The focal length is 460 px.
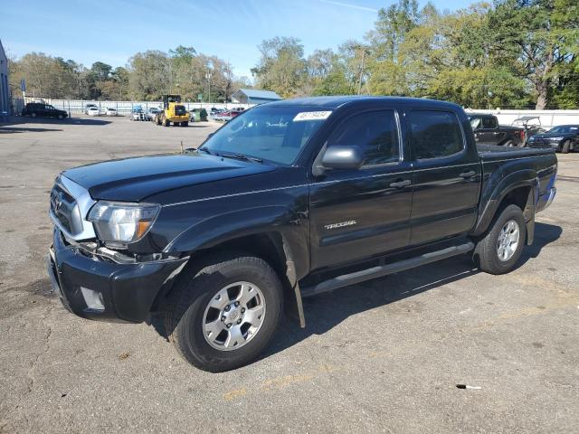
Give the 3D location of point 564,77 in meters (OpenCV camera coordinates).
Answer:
(24.16, -12.26, 40.59)

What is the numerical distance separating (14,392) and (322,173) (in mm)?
2519

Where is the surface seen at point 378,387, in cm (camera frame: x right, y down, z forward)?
(60, 115, 311)

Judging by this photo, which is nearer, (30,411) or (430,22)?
(30,411)

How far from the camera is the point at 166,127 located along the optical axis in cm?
4181

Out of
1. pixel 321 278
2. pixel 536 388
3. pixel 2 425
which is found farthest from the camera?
pixel 321 278

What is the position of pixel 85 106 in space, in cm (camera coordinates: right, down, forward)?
(-3330, -1809, 7556)

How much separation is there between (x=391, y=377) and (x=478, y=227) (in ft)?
7.77

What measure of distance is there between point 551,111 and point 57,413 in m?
37.5

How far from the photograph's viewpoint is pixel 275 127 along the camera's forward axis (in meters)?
4.03

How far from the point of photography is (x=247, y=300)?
326 cm

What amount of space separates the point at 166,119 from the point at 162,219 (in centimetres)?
4348

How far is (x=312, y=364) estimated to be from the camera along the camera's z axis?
3367mm

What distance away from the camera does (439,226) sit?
4488 millimetres

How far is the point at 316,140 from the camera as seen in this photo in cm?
357

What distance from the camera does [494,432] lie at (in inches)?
106

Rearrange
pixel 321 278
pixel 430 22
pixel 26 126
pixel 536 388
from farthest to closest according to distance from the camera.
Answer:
pixel 430 22, pixel 26 126, pixel 321 278, pixel 536 388

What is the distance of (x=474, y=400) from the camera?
2994 millimetres

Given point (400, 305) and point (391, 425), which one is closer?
point (391, 425)

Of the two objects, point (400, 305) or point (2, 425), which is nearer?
point (2, 425)

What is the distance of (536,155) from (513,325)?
7.99ft

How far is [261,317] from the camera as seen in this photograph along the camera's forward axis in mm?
3336

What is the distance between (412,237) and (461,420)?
1800mm
